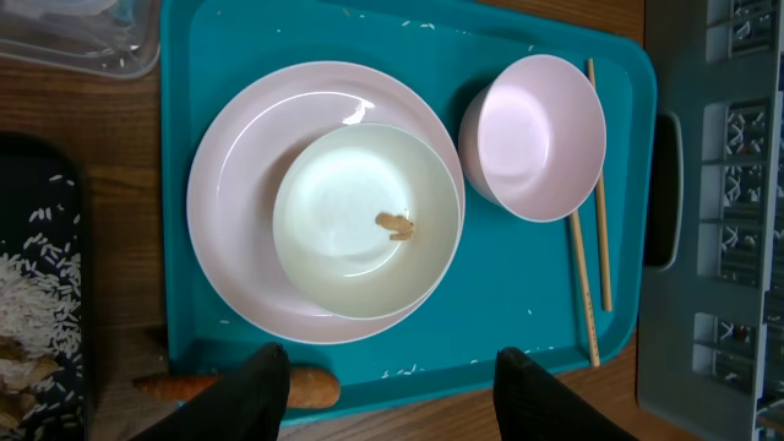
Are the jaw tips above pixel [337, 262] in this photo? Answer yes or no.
no
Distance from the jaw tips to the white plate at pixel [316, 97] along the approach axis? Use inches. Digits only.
7.6
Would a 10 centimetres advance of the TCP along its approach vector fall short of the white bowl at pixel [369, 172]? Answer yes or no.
yes
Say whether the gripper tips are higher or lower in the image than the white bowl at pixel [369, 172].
lower
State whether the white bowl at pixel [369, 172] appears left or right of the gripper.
left
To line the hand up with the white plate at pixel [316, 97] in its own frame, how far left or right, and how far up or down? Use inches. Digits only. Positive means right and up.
-1.9, 1.2
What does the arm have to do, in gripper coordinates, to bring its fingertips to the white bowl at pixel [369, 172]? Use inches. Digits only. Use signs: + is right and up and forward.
-0.6, -0.8, 7.7
